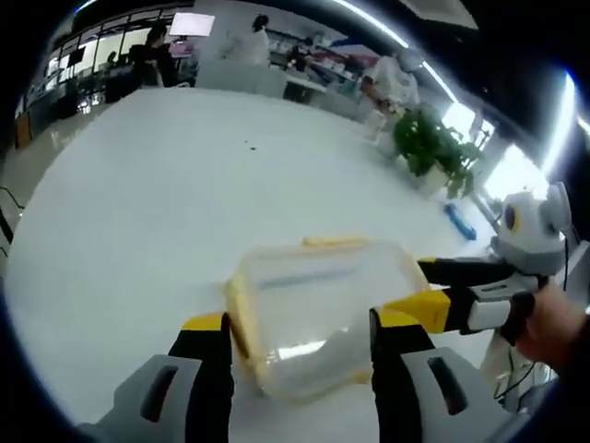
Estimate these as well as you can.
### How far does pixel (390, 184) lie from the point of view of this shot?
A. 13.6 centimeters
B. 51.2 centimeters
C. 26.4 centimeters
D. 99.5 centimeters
B. 51.2 centimeters

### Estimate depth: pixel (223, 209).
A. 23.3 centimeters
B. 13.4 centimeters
A. 23.3 centimeters

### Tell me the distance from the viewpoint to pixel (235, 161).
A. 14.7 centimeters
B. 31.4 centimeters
B. 31.4 centimeters

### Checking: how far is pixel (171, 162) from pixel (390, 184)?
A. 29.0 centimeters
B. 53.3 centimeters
B. 53.3 centimeters

